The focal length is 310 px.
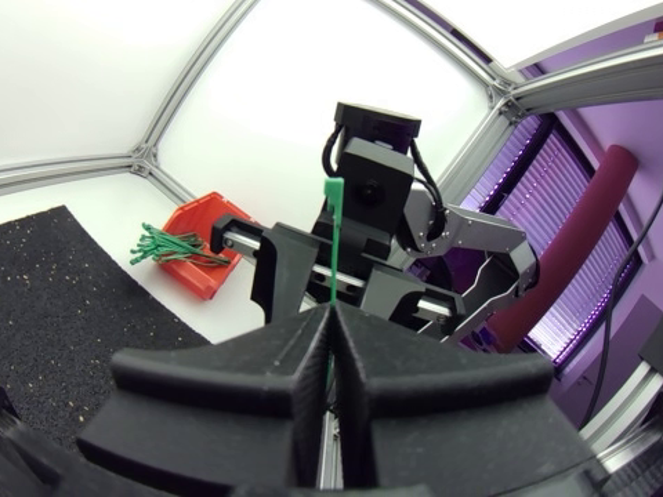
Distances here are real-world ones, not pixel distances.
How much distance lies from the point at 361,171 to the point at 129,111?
724 mm

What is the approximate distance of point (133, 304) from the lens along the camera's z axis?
0.40 meters

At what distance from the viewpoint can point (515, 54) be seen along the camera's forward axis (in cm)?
50.5

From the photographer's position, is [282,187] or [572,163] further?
[572,163]

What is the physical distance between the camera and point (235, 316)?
585mm

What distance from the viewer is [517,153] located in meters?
2.26

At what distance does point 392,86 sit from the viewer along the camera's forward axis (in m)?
0.70

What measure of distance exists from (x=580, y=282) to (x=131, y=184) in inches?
142.58

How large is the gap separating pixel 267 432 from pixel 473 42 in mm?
832

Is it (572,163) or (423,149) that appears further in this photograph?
(572,163)

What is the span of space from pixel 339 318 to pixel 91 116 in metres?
0.72

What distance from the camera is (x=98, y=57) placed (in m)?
0.39

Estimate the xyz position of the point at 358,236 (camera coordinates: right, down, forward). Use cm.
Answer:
(1.5, -0.7, 17.9)

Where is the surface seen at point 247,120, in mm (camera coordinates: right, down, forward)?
(-216, -325, 737)

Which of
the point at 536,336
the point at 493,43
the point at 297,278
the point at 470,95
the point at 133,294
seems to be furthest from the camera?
the point at 536,336

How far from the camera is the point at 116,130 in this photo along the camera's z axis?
1.960 feet

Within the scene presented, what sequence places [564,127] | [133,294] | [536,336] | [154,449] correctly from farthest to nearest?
[536,336]
[564,127]
[133,294]
[154,449]

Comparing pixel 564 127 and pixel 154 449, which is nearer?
pixel 154 449

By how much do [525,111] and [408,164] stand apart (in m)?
0.69

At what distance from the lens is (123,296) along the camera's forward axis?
1.314ft

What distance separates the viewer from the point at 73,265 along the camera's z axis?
0.36 meters

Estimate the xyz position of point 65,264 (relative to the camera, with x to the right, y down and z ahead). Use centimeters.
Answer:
(-39.8, 3.3, 34.5)

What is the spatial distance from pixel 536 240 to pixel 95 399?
10.213ft
